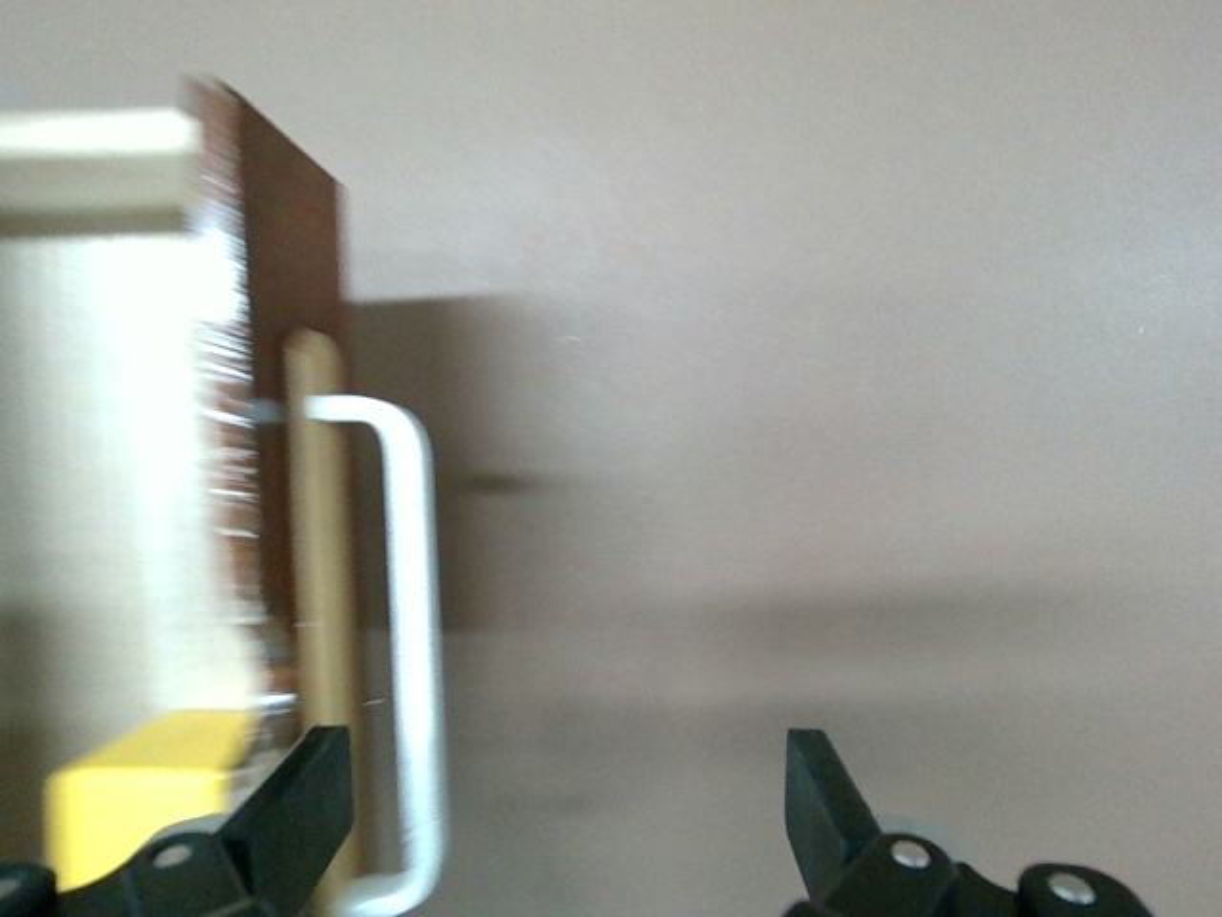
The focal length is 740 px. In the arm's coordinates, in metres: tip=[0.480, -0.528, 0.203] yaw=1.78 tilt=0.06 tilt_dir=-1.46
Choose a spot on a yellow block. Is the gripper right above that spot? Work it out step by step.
Yellow block: pixel (163, 774)
Spot straight below the gripper: (624, 555)
Error right in the image ~ -0.129 m
Error up in the image ~ -0.032 m
Image right, in the arm's axes = (cos(yaw), sin(yaw)) = (cos(1.78), sin(1.78)) = (-0.208, 0.978)
Image up, in the arm's axes = (-sin(yaw), cos(yaw)) = (-0.978, -0.208)
Move = error right * image right + error up * image up = -0.129 * (-0.208, 0.978) + (-0.032) * (-0.978, -0.208) = (0.058, -0.120) m
Target = tip + move = (0.480, -0.528) + (0.058, -0.120) = (0.538, -0.648) m
Length of the move = sqrt(0.058**2 + (-0.120)**2) = 0.133 m
Lined up (within 0.02 m)? 0.133 >= 0.02, so no
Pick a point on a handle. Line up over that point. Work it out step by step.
Handle: pixel (422, 654)
Spot straight below the gripper: (624, 555)
Error right in the image ~ -0.056 m
Error up in the image ~ -0.002 m
Image right, in the arm's axes = (cos(yaw), sin(yaw)) = (cos(1.78), sin(1.78)) = (-0.208, 0.978)
Image up, in the arm's axes = (-sin(yaw), cos(yaw)) = (-0.978, -0.208)
Move = error right * image right + error up * image up = -0.056 * (-0.208, 0.978) + (-0.002) * (-0.978, -0.208) = (0.014, -0.054) m
Target = tip + move = (0.480, -0.528) + (0.014, -0.054) = (0.494, -0.582) m
Length of the move = sqrt(0.014**2 + (-0.054)**2) = 0.056 m
Lined up before the move (within 0.02 m)? 0.056 >= 0.02, so no
